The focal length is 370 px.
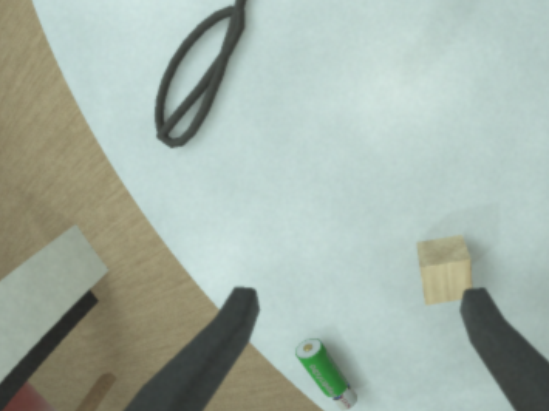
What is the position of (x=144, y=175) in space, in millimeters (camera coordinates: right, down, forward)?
(-88, -18, 237)

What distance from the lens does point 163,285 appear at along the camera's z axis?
1630mm

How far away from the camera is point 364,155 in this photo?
0.189 metres

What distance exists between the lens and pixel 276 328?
0.264m

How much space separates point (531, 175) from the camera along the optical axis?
166mm

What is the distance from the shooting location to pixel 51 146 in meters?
1.505

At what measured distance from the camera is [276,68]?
18.2 centimetres

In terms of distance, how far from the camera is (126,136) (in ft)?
0.752

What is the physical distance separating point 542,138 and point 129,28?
9.85 inches

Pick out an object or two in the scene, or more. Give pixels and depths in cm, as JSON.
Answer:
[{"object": "battery", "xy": [327, 374], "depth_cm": 24.7}, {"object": "block", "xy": [444, 269], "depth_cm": 17.6}]

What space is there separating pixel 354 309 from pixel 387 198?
0.086 m

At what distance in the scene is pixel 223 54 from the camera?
0.595ft

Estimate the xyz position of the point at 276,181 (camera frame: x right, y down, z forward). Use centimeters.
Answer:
(0.1, -1.4, 21.1)
